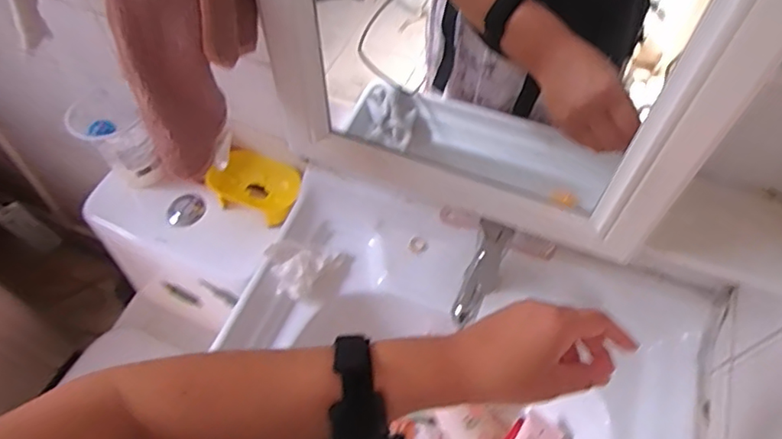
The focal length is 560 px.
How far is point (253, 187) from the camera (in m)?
0.872
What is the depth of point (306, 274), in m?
0.787
